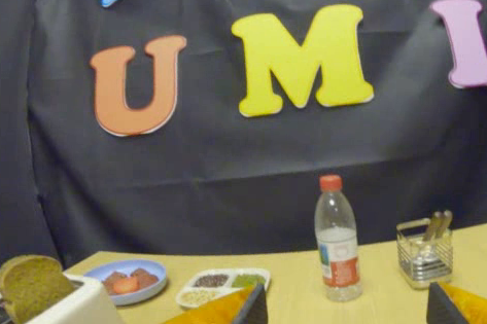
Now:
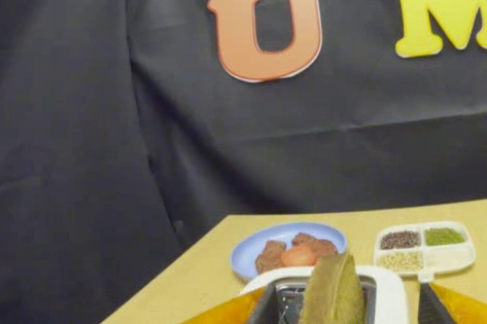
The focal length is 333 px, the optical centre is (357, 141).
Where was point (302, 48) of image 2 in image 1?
[160, 107]
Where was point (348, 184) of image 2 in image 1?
[195, 232]
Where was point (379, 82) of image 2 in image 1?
[224, 140]
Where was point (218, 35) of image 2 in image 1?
[96, 91]
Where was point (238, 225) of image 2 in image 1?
[98, 259]
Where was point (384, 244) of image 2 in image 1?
[196, 283]
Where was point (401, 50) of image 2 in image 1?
[243, 110]
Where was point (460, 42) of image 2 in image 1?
[300, 101]
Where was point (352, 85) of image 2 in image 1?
[196, 141]
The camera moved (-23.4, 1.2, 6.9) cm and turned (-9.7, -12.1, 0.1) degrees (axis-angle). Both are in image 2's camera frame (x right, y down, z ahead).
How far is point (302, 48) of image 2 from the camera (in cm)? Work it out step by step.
Match in image 1: (160, 107)
Lens distortion: too large to triangulate
Depth ~ 77.6 cm
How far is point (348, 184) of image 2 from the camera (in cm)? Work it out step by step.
Match in image 1: (195, 232)
Lens distortion: too large to triangulate
Depth ~ 82.2 cm
